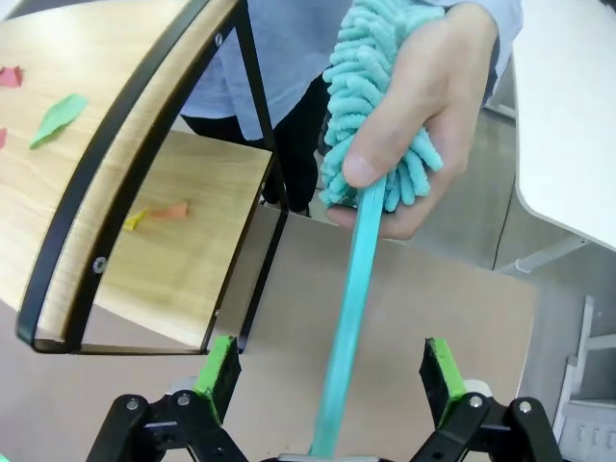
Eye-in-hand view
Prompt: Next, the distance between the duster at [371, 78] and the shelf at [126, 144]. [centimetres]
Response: 12.4 cm.

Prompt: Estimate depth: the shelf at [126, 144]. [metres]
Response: 0.132 m.

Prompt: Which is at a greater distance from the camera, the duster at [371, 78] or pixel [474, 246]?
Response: Pixel [474, 246].

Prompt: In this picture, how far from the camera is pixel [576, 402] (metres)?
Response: 1.016 m.

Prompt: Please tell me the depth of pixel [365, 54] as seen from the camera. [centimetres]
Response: 16.1 cm.

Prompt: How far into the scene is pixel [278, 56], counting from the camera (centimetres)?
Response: 40.6 cm.

